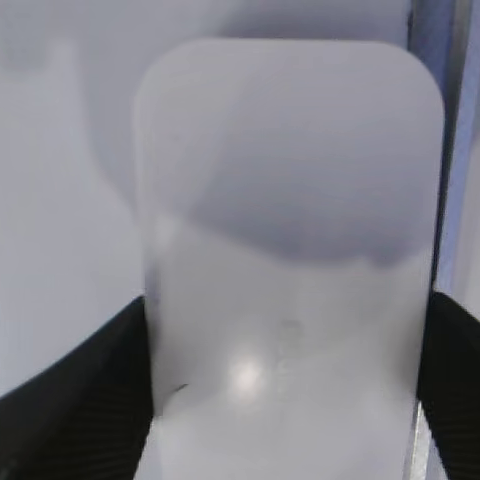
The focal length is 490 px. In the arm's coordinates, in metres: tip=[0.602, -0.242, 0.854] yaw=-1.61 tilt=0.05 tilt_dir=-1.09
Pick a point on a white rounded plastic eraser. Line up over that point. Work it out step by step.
White rounded plastic eraser: pixel (289, 260)
Where the gripper would land: (288, 324)
Offset right in the image ≈ 0.000 m
Offset up in the image ≈ 0.026 m
Image right, in the arm's axes = (cos(yaw), sin(yaw)) = (cos(-1.61), sin(-1.61)) = (-0.039, -0.999)
Image up, in the arm's axes = (-sin(yaw), cos(yaw)) = (0.999, -0.039)
Move = offset right × image right + offset up × image up = 0.000 × (-0.039, -0.999) + 0.026 × (0.999, -0.039) = (0.026, -0.001) m
New position = tip + move = (0.602, -0.242) + (0.026, -0.001) = (0.628, -0.243) m
Length of the move = √(0.026² + (-0.001)²) = 0.026 m
Lined up to begin with (within 0.02 m)? 0.026 ≥ 0.02, so no
